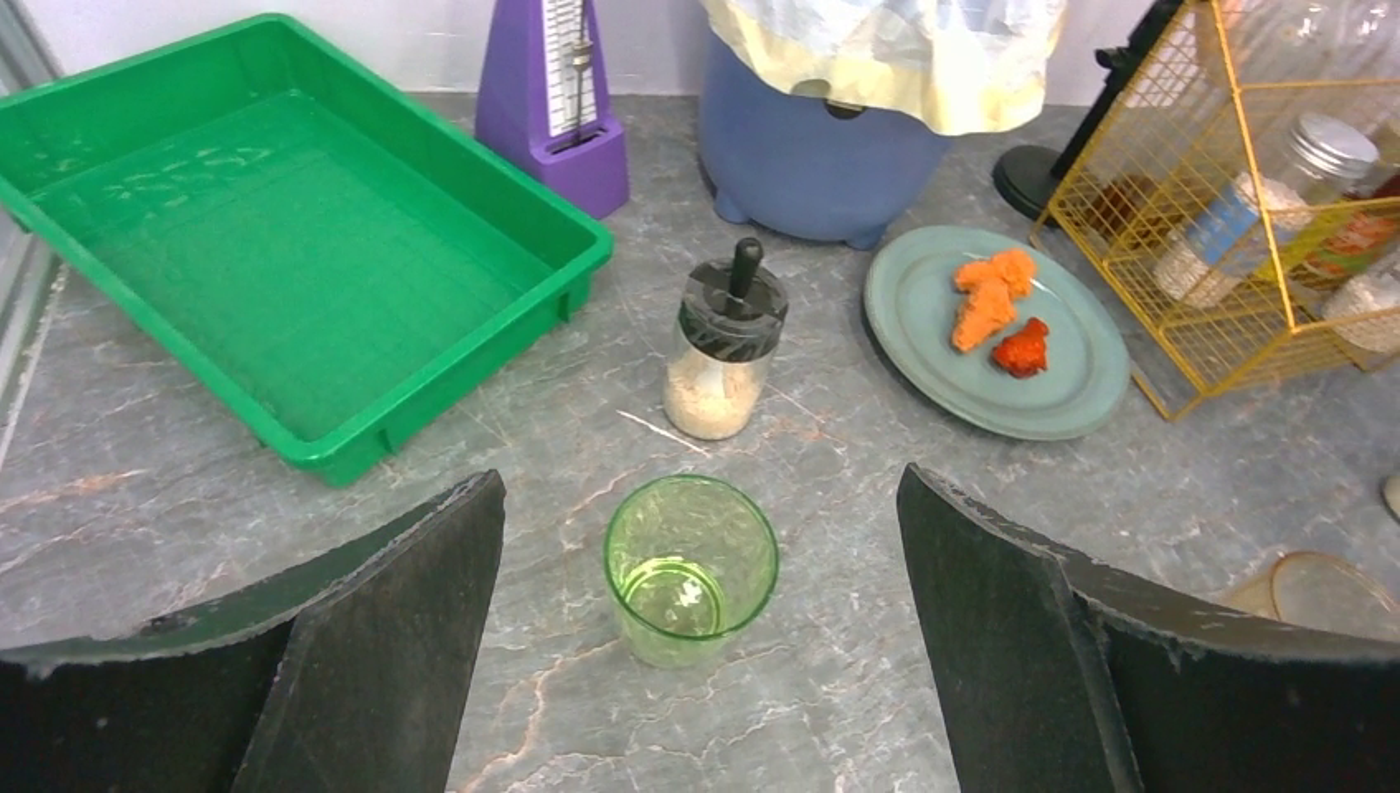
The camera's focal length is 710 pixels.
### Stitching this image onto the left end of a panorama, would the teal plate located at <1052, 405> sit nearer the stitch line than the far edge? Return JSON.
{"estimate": "yes"}

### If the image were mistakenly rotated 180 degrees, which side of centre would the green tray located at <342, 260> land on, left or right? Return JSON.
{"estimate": "right"}

